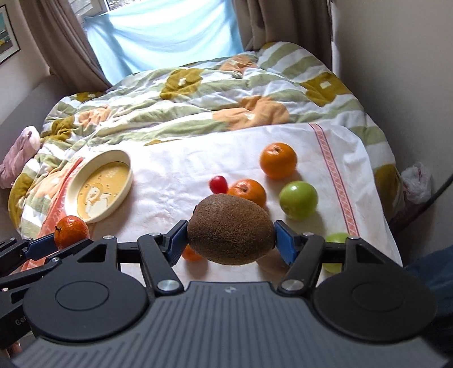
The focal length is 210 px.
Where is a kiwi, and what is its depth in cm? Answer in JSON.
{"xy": [228, 229], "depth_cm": 11.6}
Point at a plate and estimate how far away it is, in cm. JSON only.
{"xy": [96, 190], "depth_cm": 41.0}
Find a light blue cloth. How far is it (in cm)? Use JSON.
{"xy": [148, 35], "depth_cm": 124.7}
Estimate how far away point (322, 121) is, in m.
0.655
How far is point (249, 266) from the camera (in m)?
0.266
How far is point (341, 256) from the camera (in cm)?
8.2
